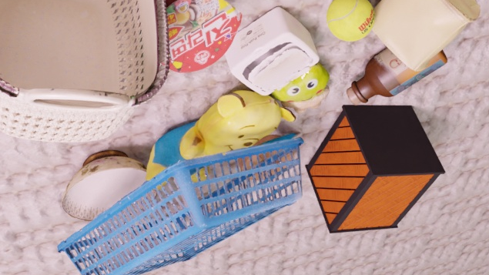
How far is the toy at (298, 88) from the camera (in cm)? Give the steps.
Endpoints: (283, 105), (329, 74)
Real size ≈ 8.3 cm
Size in the image = √((329 − 283)² + (105 − 74)²) = 55 px
Focal length ≈ 710 px
Depth = focal length × real size ÷ size in the image = 710 × 8.3 ÷ 55 = 107.1 cm
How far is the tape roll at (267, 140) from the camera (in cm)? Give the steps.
Endpoints: (246, 169), (292, 133)
Real size ≈ 9.9 cm
Size in the image = √((292 − 246)² + (169 − 133)²) = 58 px
Depth = focal length × real size ÷ size in the image = 710 × 9.9 ÷ 58 = 121.2 cm
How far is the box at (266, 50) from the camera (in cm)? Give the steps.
Endpoints: (234, 76), (306, 28)
Real size ≈ 11.9 cm
Size in the image = √((306 − 234)² + (76 − 28)²) = 87 px
Depth = focal length × real size ÷ size in the image = 710 × 11.9 ÷ 87 = 97.1 cm
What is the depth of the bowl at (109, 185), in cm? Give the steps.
Endpoints: (64, 211), (135, 159)
Real size ≈ 13.5 cm
Size in the image = √((135 − 64)² + (211 − 159)²) = 88 px
Depth = focal length × real size ÷ size in the image = 710 × 13.5 ÷ 88 = 108.9 cm
